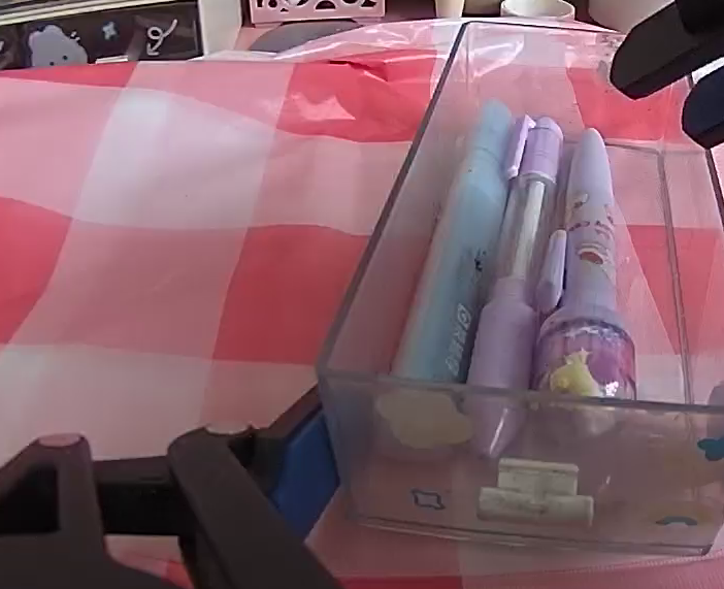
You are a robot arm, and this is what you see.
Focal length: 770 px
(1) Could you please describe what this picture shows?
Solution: A clear plastic box holding a light blue pen and two purple pens sits on a red and white checked cloth, with dark gripper parts visible at the edges.
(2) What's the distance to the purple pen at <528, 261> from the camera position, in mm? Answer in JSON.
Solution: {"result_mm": 183}
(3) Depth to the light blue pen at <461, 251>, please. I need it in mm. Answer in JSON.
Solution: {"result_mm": 184}
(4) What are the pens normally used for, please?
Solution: Writing or drawing.
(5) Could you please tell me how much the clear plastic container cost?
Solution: Sorry, the photo can't show its price.
